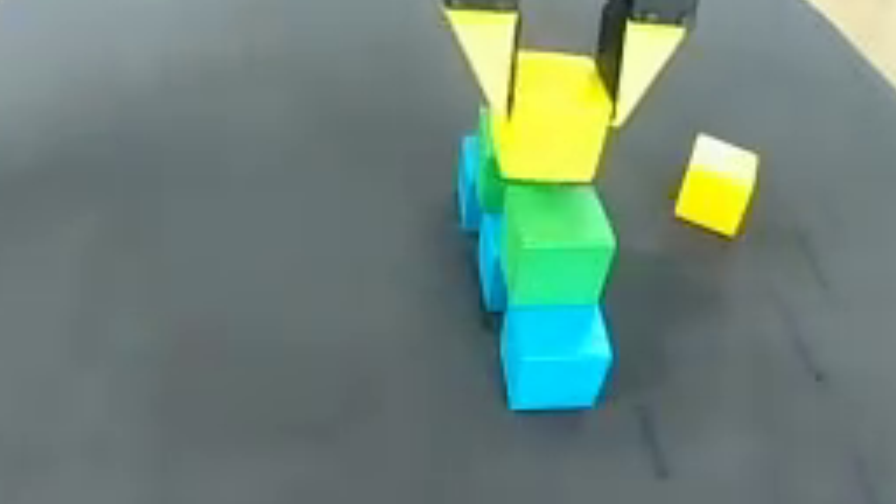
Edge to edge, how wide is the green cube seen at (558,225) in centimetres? 3.4 centimetres
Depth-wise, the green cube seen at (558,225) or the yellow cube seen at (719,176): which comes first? The green cube
